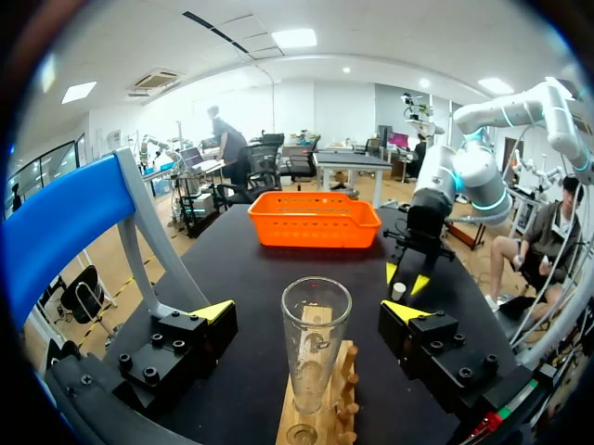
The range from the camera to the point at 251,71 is 300.1 cm.
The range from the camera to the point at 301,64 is 287.9 cm.
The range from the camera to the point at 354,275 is 36.9 cm.
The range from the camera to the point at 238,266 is 39.4 cm.
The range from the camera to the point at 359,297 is 32.0 cm.
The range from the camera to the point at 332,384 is 17.6 cm.
